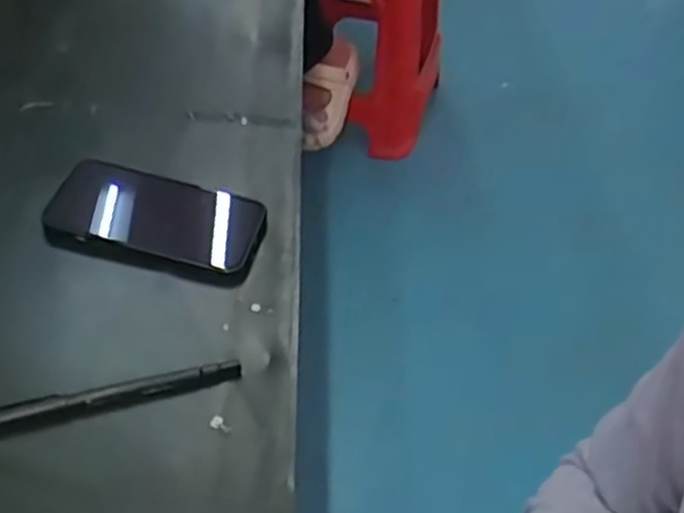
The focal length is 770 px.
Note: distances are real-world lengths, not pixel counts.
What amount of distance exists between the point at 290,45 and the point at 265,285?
29.5cm

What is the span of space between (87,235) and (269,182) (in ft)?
0.47

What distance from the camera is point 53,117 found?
616mm

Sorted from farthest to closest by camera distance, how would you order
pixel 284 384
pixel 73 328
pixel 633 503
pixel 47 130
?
pixel 47 130 → pixel 73 328 → pixel 284 384 → pixel 633 503

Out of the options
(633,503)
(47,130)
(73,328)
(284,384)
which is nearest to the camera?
(633,503)

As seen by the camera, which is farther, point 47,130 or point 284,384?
point 47,130

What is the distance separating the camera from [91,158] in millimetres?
590

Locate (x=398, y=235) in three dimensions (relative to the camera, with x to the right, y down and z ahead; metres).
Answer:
(0.144, -0.054, 1.981)

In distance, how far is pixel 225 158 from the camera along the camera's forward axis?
1.967ft

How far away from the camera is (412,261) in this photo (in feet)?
6.76

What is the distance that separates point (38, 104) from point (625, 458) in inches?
20.37

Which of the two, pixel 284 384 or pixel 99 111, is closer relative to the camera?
pixel 284 384

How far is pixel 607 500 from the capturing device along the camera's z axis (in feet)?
1.32

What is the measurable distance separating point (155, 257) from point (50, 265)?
0.10m

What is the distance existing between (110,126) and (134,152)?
1.50 inches

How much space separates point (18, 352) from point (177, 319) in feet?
0.38

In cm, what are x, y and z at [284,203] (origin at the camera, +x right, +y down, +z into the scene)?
(-4.4, -4.1, 58.8)

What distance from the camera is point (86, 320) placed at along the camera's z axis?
1.787 feet

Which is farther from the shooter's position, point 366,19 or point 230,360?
point 366,19

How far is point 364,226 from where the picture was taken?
1.90 m

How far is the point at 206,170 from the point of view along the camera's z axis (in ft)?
1.91

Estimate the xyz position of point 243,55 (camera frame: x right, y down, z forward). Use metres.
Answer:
(-0.095, -0.194, 0.738)

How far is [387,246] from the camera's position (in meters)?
1.99
